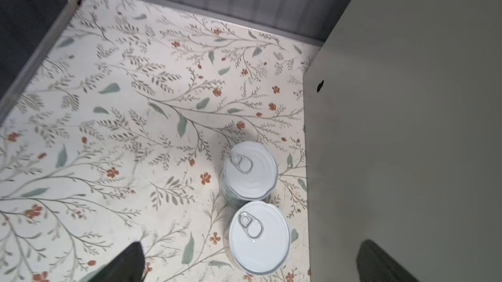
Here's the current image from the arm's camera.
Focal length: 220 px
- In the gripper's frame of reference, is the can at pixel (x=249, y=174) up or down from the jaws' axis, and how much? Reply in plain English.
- The gripper should go 8.9 centimetres down.
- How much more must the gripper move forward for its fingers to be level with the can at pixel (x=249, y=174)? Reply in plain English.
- Around 16.9 centimetres to go.
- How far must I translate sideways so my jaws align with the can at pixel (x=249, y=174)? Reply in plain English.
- Looks like 0.1 centimetres right.
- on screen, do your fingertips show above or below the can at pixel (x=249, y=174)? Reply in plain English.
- The fingertips appear below the can at pixel (x=249, y=174) in the 2D image.
